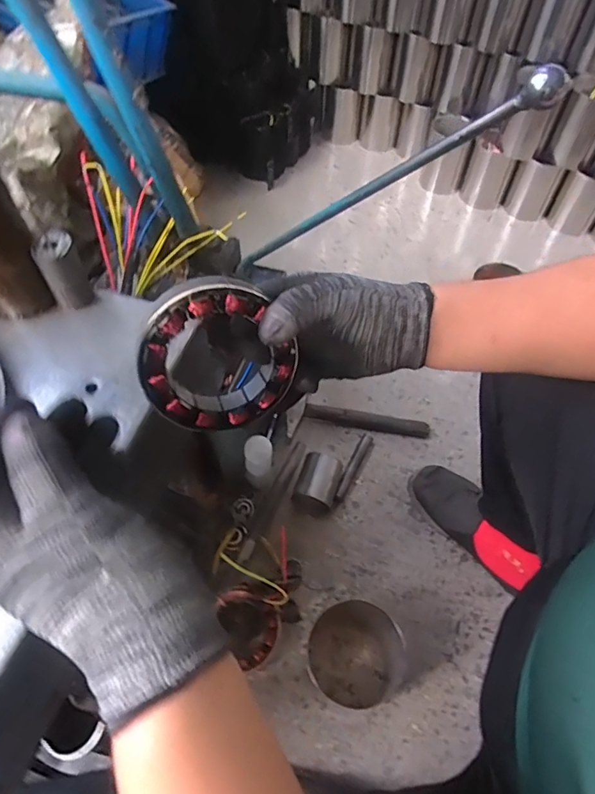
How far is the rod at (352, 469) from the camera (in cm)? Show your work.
Opposite edges: (370, 434), (335, 503)
Real span ~ 14.3 cm
Span in pixels = sqrt((370 - 335)**2 + (503 - 434)**2) = 77 px
Focal length ~ 500 px
Depth = focal length * real span / span in pixels = 500 * 14.3 / 77 = 92.9 cm
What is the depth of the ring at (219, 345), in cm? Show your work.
Opposite edges: (136, 355), (298, 355)
Real span ~ 12.2 cm
Span in pixels = 298 - 136 = 162 px
Depth = focal length * real span / span in pixels = 500 * 12.2 / 162 = 37.7 cm
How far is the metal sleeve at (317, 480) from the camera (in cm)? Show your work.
Opposite edges: (327, 454), (308, 514)
Real span ~ 10.9 cm
Span in pixels = sqrt((327 - 308)**2 + (514 - 454)**2) = 63 px
Depth = focal length * real span / span in pixels = 500 * 10.9 / 63 = 86.5 cm
